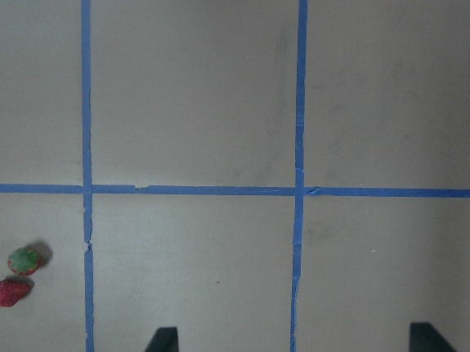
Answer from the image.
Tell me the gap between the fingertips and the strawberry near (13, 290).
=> 395 mm
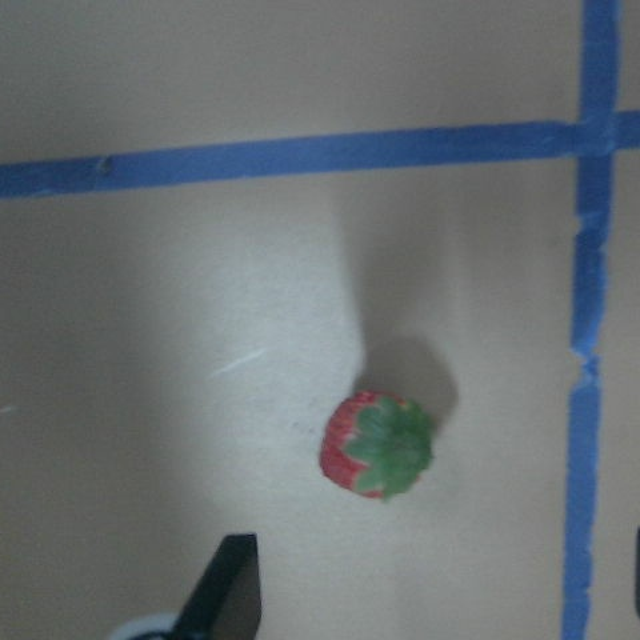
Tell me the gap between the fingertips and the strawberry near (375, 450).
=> 30 mm
